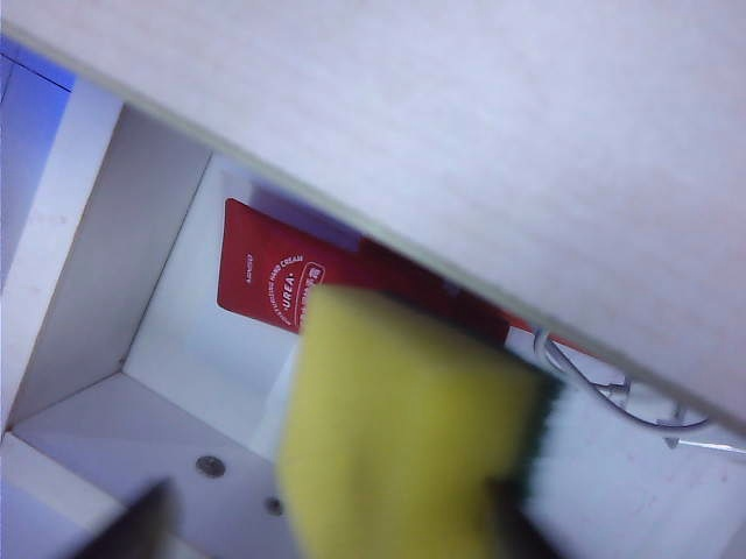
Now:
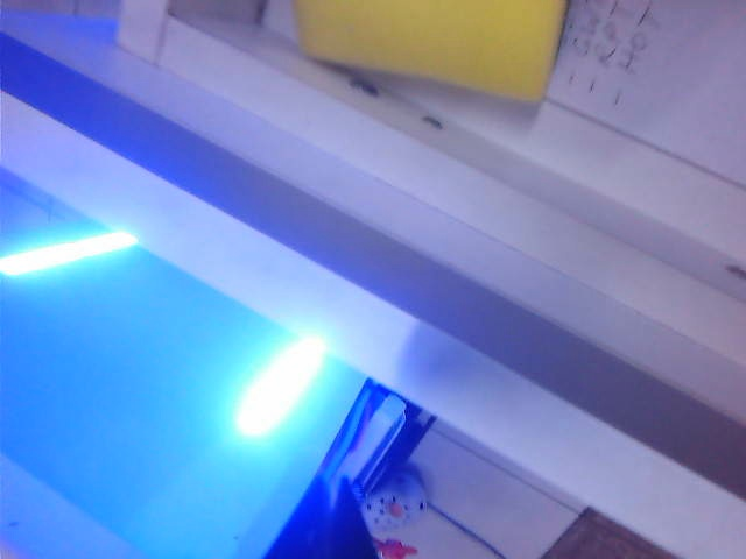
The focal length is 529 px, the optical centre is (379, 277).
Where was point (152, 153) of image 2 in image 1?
out of view
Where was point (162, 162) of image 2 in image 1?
out of view
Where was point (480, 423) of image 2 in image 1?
out of view
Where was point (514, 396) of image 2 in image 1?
out of view
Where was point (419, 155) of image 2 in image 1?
out of view
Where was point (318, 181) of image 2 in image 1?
out of view
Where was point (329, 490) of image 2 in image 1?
on the gripper
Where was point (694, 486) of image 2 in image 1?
out of view
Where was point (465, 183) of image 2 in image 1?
out of view
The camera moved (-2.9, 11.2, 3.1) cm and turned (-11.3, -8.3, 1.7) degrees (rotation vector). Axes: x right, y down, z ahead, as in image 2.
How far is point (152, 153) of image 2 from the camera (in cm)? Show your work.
In image 1: out of view, so can't triangulate
Depth by eye ≈ 13.5 cm
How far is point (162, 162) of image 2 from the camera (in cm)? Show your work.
In image 1: out of view, so can't triangulate
Depth by eye ≈ 13.2 cm
